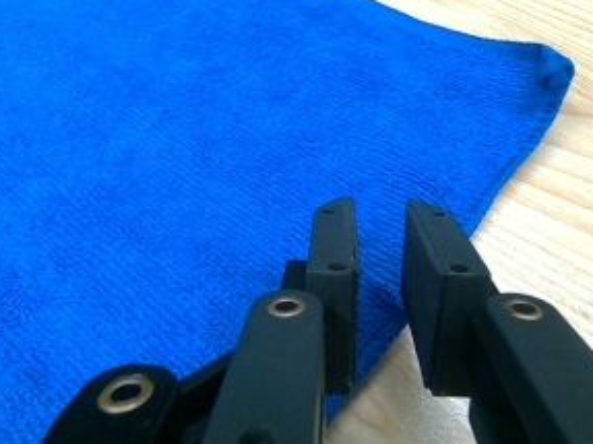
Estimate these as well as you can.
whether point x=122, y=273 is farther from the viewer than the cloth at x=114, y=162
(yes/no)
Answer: no
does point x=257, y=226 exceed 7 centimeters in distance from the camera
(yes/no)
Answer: yes
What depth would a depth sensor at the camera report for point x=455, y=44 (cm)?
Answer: 16.8 centimeters
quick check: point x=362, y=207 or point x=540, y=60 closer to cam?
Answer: point x=362, y=207
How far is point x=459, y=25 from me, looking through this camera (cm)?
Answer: 18.0 centimeters
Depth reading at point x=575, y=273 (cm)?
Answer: 11.8 centimeters
